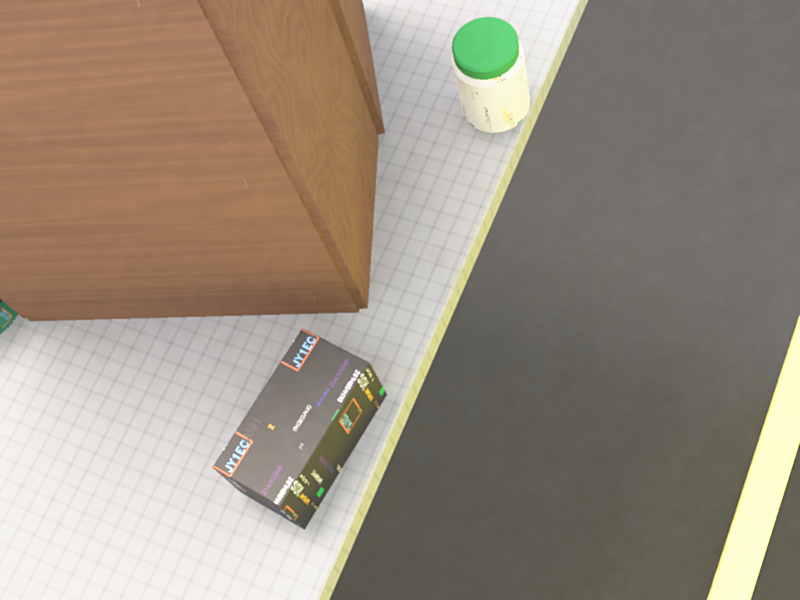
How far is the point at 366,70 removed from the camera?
3.289 feet

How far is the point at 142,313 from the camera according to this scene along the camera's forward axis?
3.338ft

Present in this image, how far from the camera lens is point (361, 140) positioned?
0.987m

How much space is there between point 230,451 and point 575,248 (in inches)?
48.19

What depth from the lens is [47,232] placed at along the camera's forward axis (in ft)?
2.894

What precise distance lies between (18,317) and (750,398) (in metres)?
1.208

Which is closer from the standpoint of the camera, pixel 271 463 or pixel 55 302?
pixel 271 463

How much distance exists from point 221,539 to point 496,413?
1.027m

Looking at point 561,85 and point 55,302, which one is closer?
point 55,302

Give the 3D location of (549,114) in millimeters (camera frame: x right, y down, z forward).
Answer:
(271, -336, 2129)

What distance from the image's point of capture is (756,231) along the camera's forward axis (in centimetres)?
196.5

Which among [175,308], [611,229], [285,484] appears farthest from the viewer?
[611,229]

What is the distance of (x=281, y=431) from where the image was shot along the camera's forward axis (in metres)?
0.881

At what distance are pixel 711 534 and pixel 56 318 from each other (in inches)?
44.19

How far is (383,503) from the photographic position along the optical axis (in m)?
1.887

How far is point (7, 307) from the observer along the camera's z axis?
1.030 meters

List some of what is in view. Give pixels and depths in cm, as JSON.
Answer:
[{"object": "jar", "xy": [490, 74], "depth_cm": 96.0}]

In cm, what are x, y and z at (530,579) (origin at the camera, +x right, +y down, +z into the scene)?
(20.0, 42.7, 179.7)
